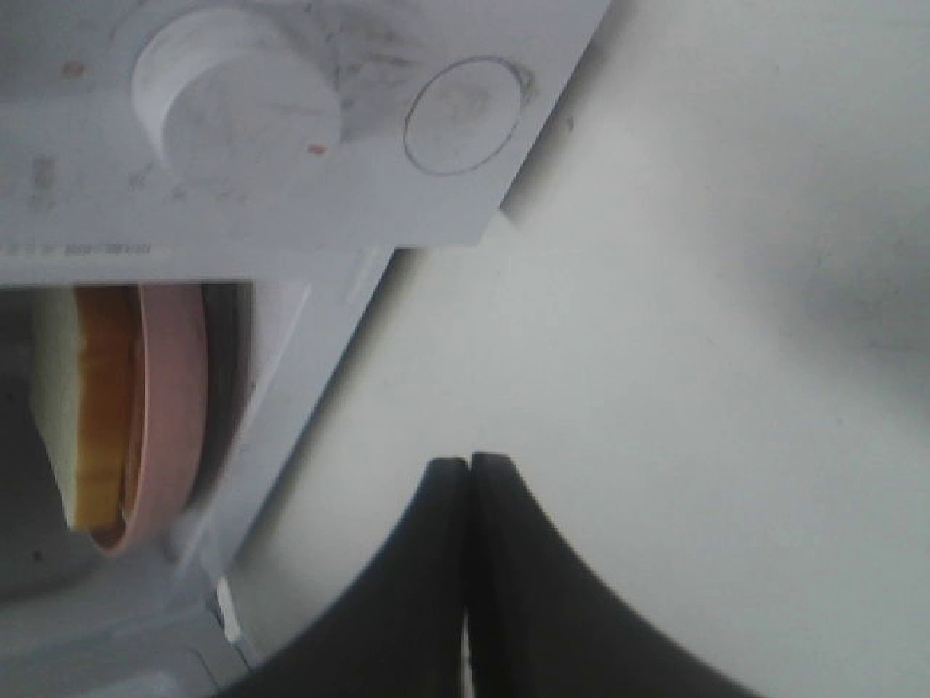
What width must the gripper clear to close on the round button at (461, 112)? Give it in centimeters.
I'd estimate 3.5 centimeters.
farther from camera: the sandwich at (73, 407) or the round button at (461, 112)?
I think the sandwich.
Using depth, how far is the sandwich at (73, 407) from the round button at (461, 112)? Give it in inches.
Roughly 9.2 inches in a straight line.
